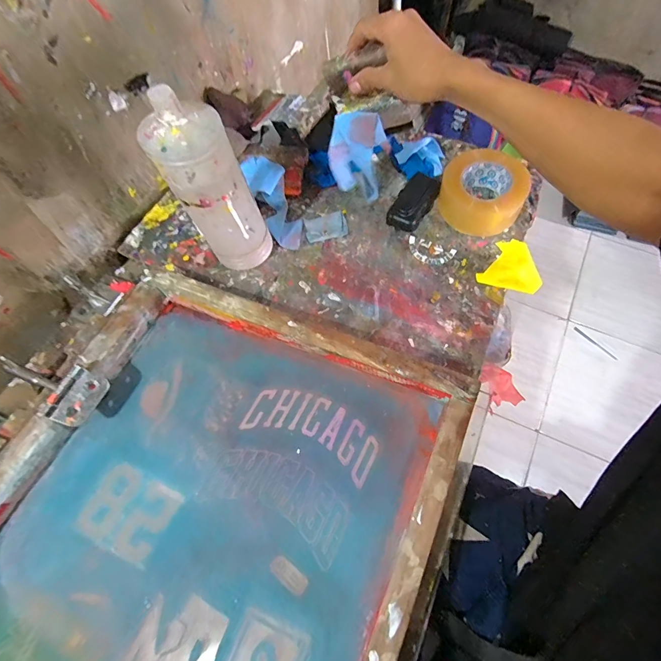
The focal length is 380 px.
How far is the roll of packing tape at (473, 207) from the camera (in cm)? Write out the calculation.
Edge pixels: (439, 192), (530, 192)
Actual size ≈ 14.0 cm
Size in the image = 530 - 439 = 91 px
Depth = focal length × actual size / size in the image = 380 × 14.0 / 91 = 58.5 cm
